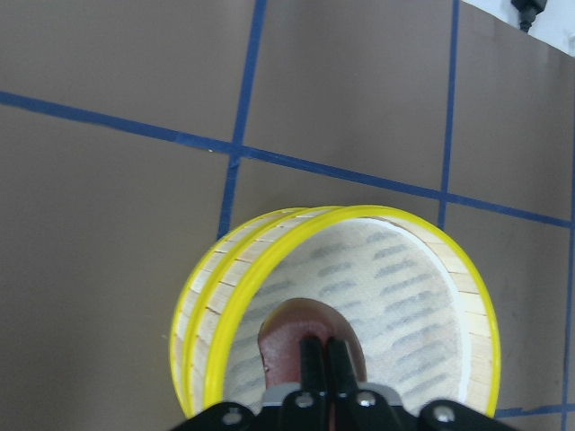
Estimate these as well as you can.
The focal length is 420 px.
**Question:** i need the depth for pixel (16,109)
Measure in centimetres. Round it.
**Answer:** Approximately 29 cm

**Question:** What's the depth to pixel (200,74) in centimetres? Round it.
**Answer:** Approximately 35 cm

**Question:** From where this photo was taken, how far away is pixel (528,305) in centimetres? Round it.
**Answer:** Approximately 51 cm

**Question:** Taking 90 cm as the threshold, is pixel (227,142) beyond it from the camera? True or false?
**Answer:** False

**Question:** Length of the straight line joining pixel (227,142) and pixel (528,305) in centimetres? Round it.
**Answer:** Approximately 42 cm

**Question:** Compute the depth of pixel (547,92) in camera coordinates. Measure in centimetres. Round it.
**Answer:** Approximately 55 cm

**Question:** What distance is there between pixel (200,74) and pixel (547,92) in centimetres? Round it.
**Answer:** Approximately 46 cm

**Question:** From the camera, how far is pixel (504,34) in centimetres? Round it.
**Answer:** Approximately 52 cm

